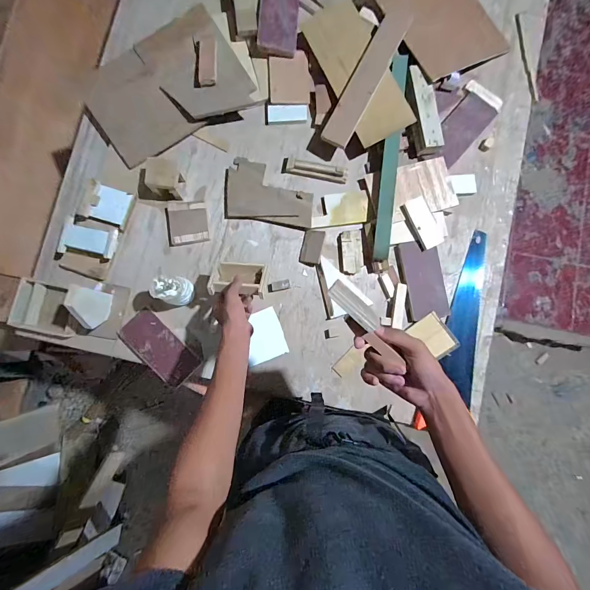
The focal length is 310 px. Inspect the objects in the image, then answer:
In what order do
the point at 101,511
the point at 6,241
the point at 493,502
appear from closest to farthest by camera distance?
1. the point at 493,502
2. the point at 6,241
3. the point at 101,511

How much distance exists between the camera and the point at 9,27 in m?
1.018

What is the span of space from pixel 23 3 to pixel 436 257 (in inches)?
61.32

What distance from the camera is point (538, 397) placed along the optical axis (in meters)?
1.410

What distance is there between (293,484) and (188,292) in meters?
0.486

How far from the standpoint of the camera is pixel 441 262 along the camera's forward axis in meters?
0.758

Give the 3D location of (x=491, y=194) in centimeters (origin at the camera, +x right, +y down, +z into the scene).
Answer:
(50.2, -25.8, 78.8)

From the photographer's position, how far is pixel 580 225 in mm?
1391

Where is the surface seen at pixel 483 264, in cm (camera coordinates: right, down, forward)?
(47.1, -7.7, 77.0)

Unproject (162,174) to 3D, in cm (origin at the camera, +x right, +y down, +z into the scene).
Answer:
(-30.4, -27.6, 70.9)

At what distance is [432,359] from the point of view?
0.408 metres

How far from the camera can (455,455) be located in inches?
15.31

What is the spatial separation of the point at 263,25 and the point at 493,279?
2.818 ft

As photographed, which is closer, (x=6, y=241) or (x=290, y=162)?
(x=290, y=162)

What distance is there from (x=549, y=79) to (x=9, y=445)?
297.0 centimetres

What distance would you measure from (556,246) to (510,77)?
2.852 ft

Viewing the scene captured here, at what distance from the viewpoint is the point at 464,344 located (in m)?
0.736

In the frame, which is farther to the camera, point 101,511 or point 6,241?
point 101,511

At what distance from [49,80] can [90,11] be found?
1.014ft

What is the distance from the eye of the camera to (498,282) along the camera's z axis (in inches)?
30.12

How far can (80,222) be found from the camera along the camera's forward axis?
0.748m

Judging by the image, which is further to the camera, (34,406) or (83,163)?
(34,406)

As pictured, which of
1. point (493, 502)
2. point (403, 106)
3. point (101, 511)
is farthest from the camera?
point (101, 511)
